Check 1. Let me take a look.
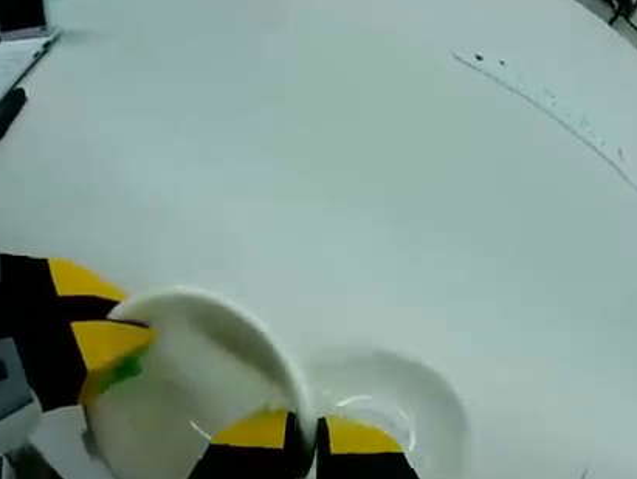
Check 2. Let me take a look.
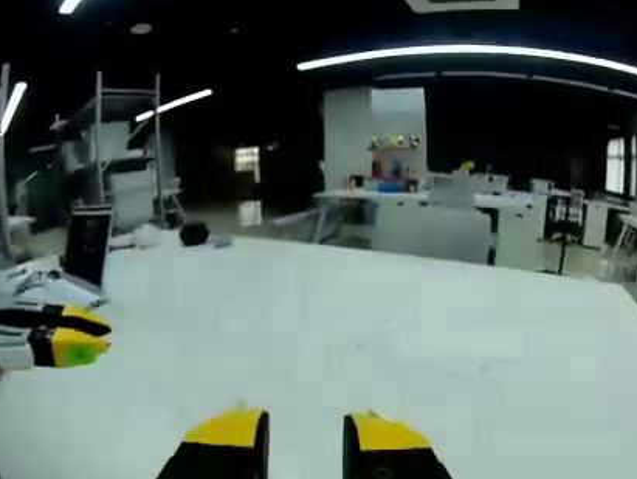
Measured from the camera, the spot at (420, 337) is 57 centimetres away.
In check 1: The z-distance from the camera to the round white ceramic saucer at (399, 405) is 20 centimetres.
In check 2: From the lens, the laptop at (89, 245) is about 78 centimetres away.
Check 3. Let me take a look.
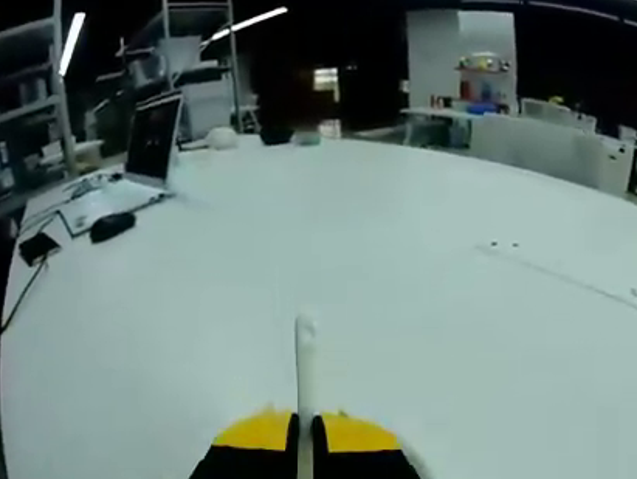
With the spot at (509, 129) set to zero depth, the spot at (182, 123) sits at 142 centimetres.
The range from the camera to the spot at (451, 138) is 450 centimetres.
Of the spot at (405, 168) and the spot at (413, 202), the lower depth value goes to the spot at (413, 202).
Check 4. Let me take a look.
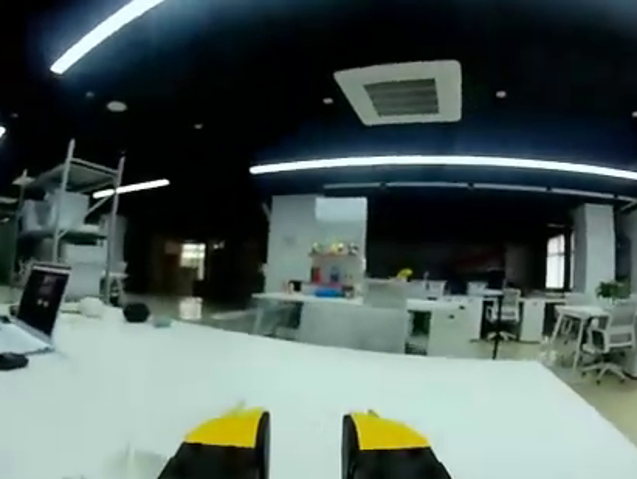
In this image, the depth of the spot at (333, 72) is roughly 243 centimetres.
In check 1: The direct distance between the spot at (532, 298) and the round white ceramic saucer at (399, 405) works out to 14 centimetres.
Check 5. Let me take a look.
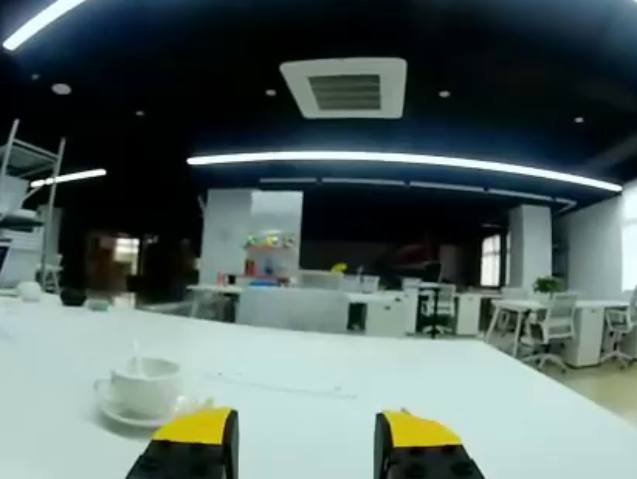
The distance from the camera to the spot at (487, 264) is 546 centimetres.
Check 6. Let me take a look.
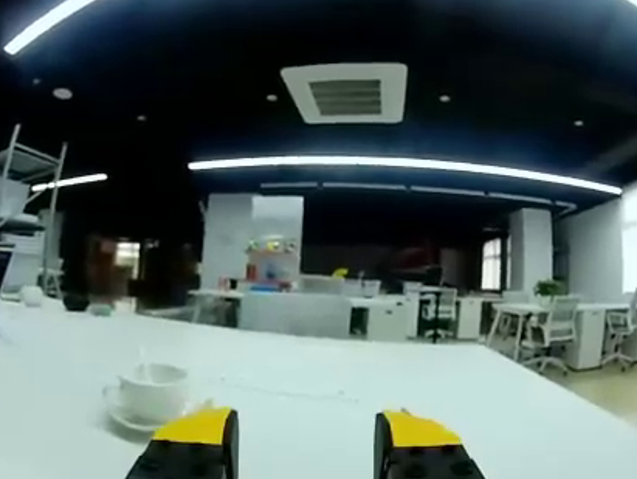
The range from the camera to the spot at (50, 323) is 80 centimetres.
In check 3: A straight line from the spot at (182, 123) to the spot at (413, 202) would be 234 centimetres long.
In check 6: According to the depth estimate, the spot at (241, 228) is 560 centimetres from the camera.
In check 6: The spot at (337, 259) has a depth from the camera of 555 centimetres.
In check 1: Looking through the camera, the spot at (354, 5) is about 34 centimetres away.
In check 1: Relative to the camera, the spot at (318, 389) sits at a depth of 20 centimetres.
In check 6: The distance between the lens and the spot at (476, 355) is 88 centimetres.
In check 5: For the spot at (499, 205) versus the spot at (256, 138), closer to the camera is the spot at (256, 138).
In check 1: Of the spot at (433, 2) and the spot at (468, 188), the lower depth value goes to the spot at (468, 188).
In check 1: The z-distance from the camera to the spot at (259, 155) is 26 centimetres.
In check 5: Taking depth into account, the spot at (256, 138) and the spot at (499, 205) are 463 centimetres apart.
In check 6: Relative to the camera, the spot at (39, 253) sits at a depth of 205 centimetres.
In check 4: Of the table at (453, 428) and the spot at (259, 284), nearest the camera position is the table at (453, 428).
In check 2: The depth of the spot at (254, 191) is 577 centimetres.
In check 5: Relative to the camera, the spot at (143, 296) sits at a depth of 470 centimetres.
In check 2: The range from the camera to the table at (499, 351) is 50 centimetres.
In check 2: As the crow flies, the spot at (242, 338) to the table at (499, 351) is 48 centimetres.
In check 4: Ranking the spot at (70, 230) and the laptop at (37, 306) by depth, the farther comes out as the spot at (70, 230).
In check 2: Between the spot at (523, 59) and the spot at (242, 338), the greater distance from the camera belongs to the spot at (523, 59).
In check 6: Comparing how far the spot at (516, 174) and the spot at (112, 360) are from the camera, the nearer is the spot at (112, 360).
